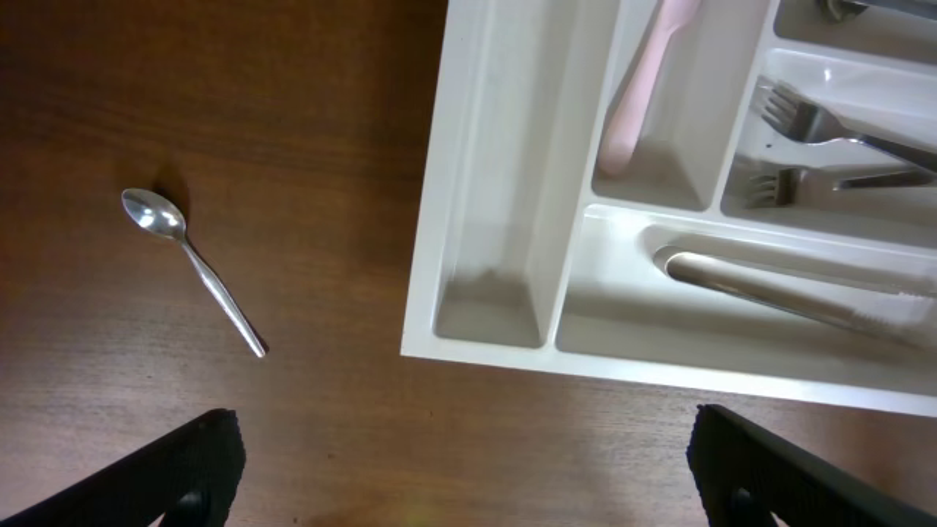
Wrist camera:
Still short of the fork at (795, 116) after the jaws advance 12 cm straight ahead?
Yes
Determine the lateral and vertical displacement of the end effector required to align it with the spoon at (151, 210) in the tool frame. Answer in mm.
Left: 201 mm and down: 28 mm
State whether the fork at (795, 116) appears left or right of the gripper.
Right
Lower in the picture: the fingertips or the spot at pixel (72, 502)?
The spot at pixel (72, 502)
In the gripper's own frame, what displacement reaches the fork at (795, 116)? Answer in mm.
Right: 218 mm, up: 23 mm and forward: 256 mm
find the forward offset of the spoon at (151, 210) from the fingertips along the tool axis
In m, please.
Roughly 0.212 m
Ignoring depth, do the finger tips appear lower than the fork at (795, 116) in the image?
Yes
